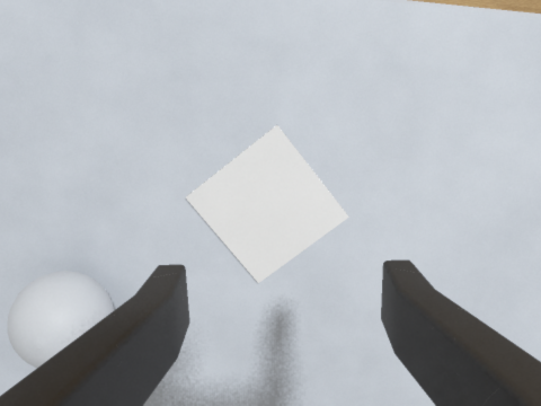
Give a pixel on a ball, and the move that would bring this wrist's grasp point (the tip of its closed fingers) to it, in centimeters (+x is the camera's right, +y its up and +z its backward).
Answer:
(54, 314), offset (-11.9, -2.9, -10.5)

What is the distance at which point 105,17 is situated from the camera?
27.8cm

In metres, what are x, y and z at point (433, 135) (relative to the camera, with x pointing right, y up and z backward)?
(0.095, 0.039, -0.288)

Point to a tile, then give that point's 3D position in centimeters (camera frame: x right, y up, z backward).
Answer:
[267, 204], at (-0.2, -0.1, -29.9)

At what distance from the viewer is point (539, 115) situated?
283 millimetres

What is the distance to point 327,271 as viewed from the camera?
311mm

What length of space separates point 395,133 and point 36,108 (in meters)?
0.208

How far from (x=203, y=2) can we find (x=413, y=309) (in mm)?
212

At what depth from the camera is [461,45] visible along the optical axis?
275 millimetres

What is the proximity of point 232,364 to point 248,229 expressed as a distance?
3.74 inches

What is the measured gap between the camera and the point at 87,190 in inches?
11.92

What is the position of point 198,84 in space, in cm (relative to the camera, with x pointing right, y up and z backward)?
(-4.1, 6.8, -28.5)

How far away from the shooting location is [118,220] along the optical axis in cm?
30.7

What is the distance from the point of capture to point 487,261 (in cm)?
30.6

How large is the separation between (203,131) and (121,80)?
54mm

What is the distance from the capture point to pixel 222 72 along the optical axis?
28.3 cm
